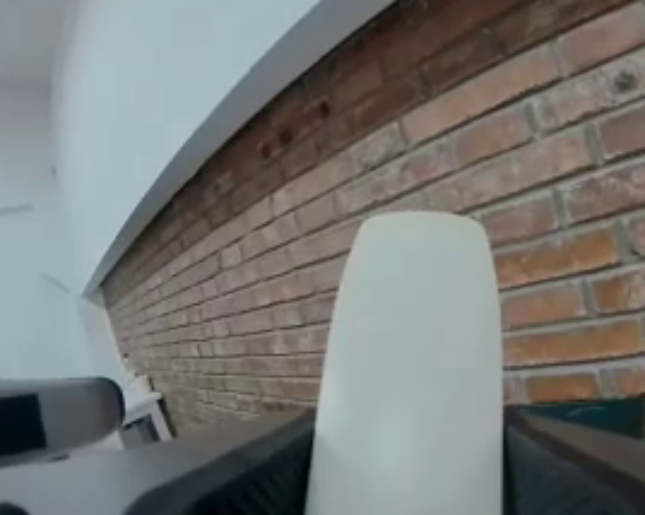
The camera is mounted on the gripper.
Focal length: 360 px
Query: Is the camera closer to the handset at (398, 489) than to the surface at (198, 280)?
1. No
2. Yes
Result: 2.
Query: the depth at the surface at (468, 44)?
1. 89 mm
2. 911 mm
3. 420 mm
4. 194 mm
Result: 3.
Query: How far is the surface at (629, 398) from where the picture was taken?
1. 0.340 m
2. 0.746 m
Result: 1.
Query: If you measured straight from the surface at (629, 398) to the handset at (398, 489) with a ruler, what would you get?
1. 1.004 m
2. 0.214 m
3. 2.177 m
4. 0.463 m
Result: 4.
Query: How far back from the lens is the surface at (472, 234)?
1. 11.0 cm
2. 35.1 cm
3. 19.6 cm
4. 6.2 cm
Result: 1.
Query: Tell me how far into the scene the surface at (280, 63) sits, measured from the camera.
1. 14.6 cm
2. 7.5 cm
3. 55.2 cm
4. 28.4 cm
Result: 3.
